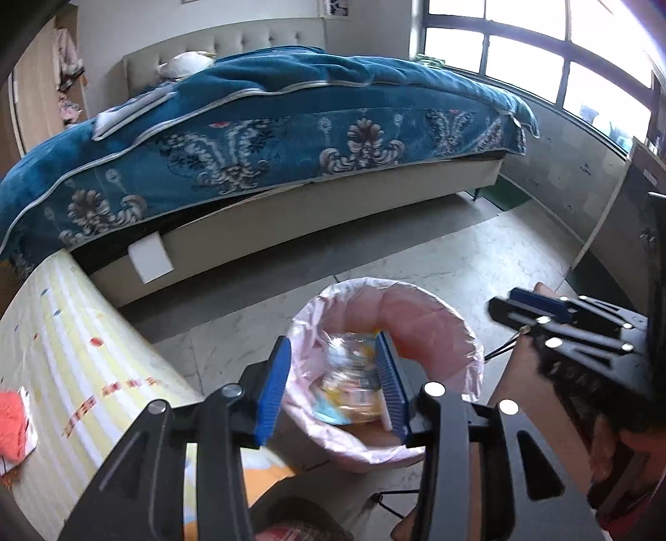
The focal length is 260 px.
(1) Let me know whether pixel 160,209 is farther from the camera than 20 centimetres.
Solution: yes
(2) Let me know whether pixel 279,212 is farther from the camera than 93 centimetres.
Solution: no
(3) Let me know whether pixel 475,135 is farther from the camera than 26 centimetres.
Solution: yes
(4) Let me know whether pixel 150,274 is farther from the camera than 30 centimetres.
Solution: yes
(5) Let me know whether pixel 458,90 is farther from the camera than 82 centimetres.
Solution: no
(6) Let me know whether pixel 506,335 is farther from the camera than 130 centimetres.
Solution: no
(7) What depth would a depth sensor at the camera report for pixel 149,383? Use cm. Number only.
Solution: 16.8
